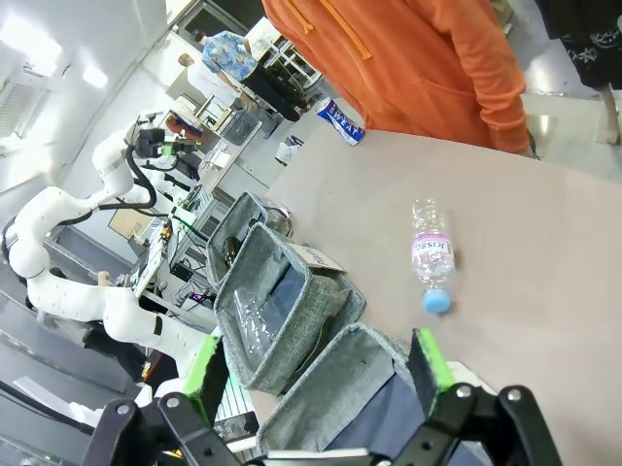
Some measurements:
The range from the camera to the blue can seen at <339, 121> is 80.6 cm.
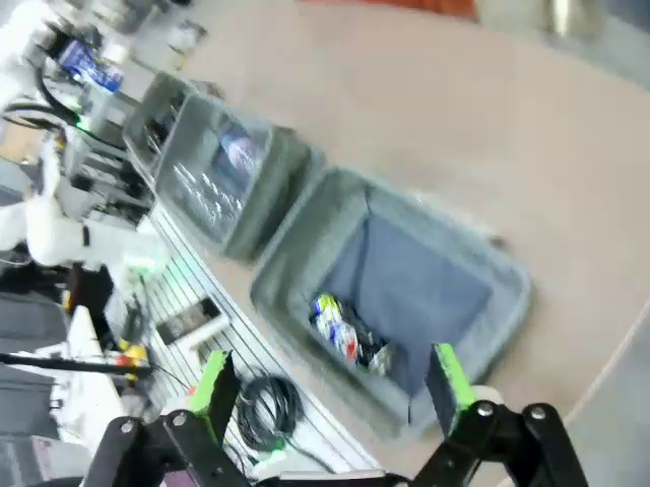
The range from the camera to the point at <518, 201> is 38.4 cm.
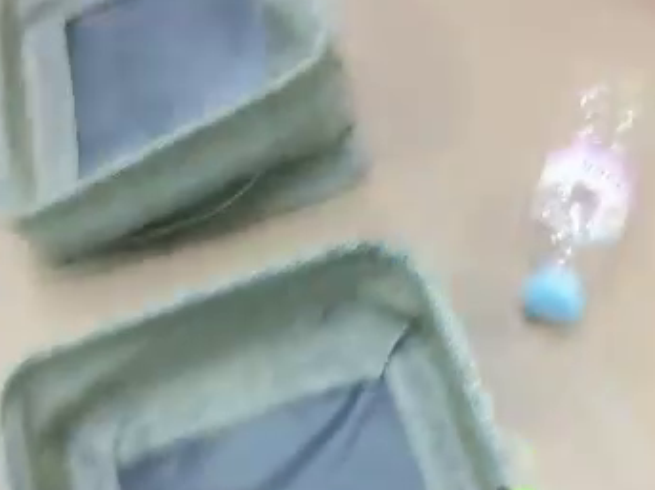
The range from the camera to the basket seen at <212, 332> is 35.4 cm.
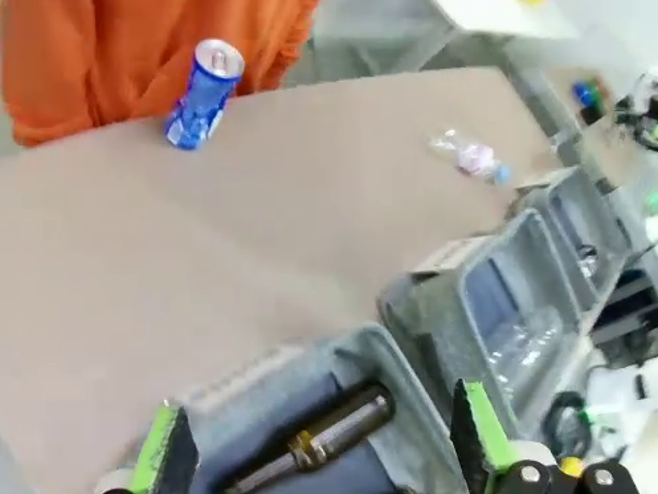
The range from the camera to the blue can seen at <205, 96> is 45.1 cm.
